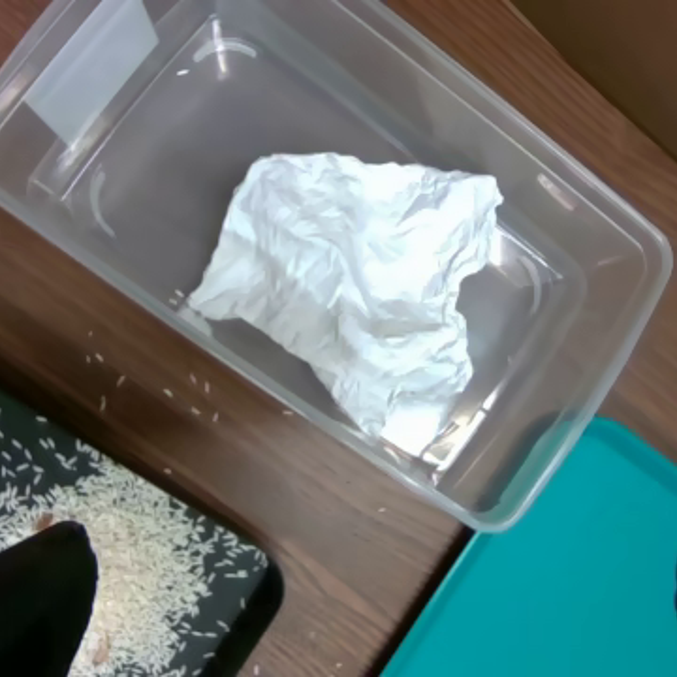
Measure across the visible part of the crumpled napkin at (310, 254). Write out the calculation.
Real span: about 15.1 cm
Edge pixels: (224, 216), (465, 322)
Span in the image = sqrt((465 - 224)^2 + (322 - 216)^2) = 263 px
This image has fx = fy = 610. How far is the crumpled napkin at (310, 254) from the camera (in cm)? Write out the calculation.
Depth = focal length * real span / span in the image = 610 * 15.1 / 263 = 35.0 cm
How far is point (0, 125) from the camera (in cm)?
27.8
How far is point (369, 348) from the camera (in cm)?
33.8
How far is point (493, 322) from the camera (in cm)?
41.3
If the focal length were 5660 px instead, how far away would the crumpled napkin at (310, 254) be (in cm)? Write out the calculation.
Depth = focal length * real span / span in the image = 5660 * 15.1 / 263 = 325.0 cm
